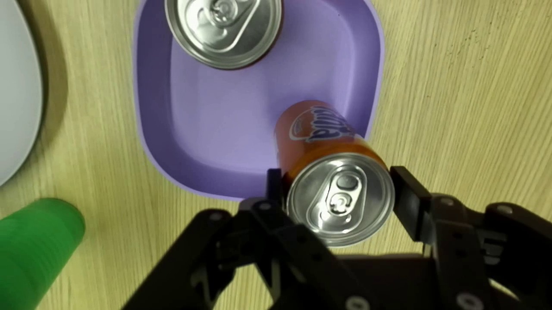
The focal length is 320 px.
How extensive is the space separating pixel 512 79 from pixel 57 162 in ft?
1.34

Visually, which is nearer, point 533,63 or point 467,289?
point 467,289

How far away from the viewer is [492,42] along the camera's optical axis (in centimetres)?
26.1

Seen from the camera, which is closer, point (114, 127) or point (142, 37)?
point (142, 37)

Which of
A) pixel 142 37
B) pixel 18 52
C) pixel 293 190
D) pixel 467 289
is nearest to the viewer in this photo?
pixel 467 289

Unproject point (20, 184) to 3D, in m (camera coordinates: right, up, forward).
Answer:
(-0.241, -0.027, 0.297)

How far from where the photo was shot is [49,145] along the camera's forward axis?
0.28 metres

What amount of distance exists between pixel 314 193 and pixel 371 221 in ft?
0.11

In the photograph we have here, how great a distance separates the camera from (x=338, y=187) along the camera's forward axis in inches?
5.95

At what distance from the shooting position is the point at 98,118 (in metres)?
0.28

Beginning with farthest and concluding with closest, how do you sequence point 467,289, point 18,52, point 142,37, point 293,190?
point 18,52 > point 142,37 > point 293,190 > point 467,289

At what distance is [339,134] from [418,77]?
14.6 cm

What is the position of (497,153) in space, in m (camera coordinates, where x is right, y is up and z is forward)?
(0.205, 0.002, 0.296)

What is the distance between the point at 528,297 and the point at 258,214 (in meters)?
0.10

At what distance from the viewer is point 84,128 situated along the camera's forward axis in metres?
0.28

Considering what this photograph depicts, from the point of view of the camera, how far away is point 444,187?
0.31 m

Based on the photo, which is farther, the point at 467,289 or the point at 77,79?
the point at 77,79

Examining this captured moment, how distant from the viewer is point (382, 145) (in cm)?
29.0

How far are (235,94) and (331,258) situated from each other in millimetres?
203

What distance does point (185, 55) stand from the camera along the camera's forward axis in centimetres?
25.7

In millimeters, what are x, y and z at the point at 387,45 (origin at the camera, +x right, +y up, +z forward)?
(90, 91, 260)

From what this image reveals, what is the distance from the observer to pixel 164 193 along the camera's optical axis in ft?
0.99

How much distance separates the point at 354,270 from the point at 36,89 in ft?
0.95
